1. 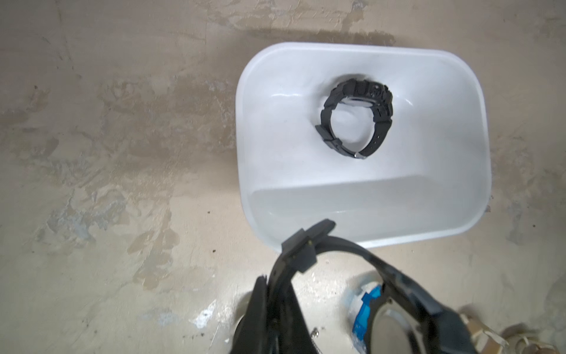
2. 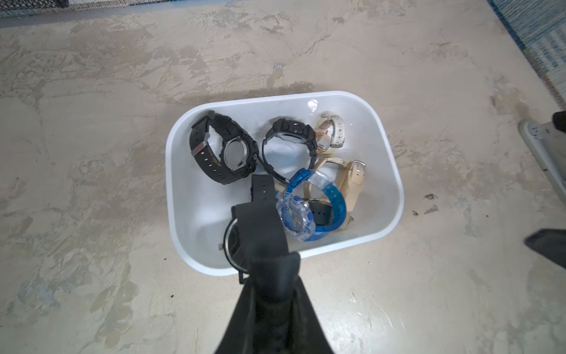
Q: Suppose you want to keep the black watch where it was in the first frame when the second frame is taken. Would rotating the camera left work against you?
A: No
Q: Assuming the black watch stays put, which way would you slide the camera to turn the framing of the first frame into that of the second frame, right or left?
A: Right
